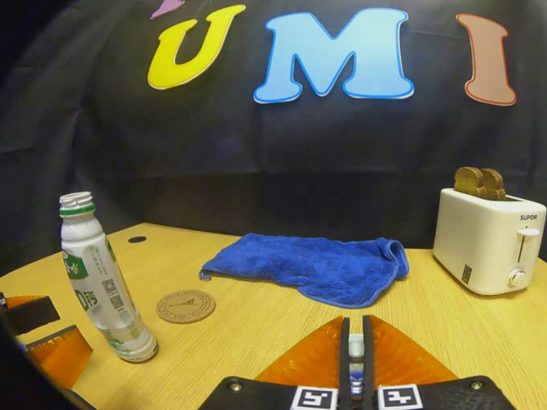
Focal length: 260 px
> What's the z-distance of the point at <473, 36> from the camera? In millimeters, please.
About 367 mm from the camera.
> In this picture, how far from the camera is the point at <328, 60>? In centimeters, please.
I'd estimate 49.6 cm.
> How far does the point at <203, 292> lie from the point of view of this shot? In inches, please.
The point at <203, 292> sits about 15.3 in away.
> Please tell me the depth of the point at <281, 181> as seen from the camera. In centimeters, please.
59.5 cm or so.
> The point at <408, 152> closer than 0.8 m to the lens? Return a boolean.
True
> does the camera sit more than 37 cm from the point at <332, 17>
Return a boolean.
True
